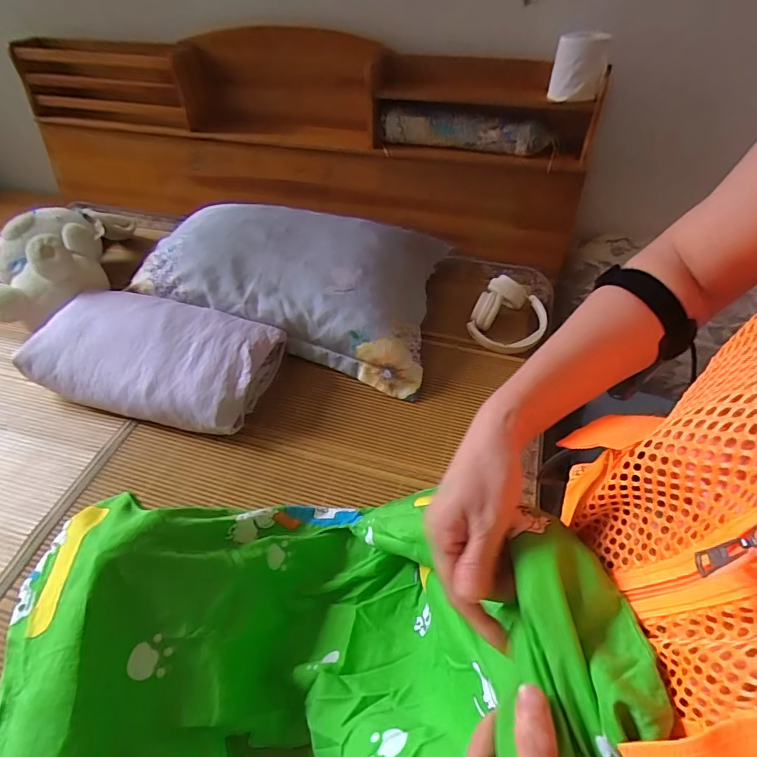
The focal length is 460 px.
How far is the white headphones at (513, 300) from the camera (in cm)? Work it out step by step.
Opposite edges: (477, 300), (543, 337)
Actual span ≈ 16.9 cm
Span in pixels = √((543 - 477)² + (337 - 300)²) = 76 px
Distance from the camera = focal length · actual span / span in pixels = 460 · 16.9 / 76 = 102.3 cm
